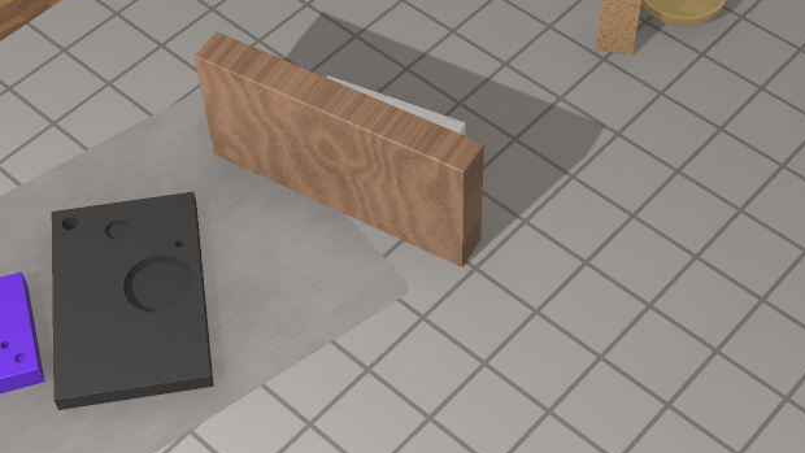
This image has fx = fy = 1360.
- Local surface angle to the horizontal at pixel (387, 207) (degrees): 90 deg
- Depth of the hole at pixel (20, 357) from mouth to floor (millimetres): 4 mm
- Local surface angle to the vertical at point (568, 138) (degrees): 90 deg
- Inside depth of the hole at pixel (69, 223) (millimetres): 12 mm
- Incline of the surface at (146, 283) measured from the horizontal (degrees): 0 deg
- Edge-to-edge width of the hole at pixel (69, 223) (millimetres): 11 mm
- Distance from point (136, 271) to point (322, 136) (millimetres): 161 mm
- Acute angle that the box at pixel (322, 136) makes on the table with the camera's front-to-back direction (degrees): 58 deg
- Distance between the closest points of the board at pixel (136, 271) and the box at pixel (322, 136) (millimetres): 43 mm
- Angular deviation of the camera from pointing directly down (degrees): 37 deg
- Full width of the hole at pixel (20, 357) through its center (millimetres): 8 mm
